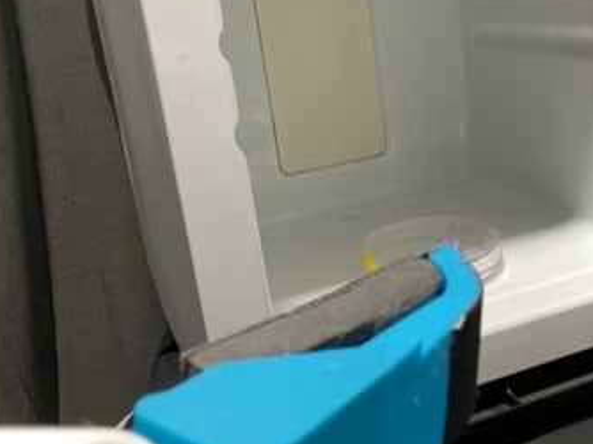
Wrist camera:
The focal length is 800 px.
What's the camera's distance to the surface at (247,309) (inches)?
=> 16
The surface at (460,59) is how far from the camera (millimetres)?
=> 708
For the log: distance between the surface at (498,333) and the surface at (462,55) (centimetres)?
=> 32
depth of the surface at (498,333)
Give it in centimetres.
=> 47
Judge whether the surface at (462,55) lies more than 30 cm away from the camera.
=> Yes.
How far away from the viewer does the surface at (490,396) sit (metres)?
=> 0.49
